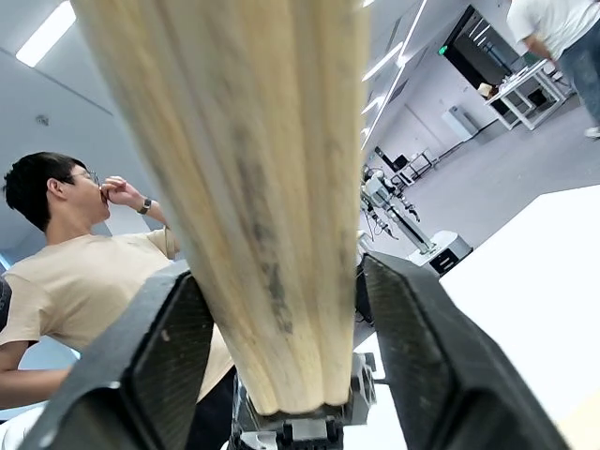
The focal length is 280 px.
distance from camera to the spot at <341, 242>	7.0 centimeters
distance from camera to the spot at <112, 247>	84.8 centimeters
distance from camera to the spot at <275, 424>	11.7 centimeters
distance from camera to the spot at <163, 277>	7.2 centimeters
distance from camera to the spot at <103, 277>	76.6 centimeters
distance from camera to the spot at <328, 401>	10.8 centimeters
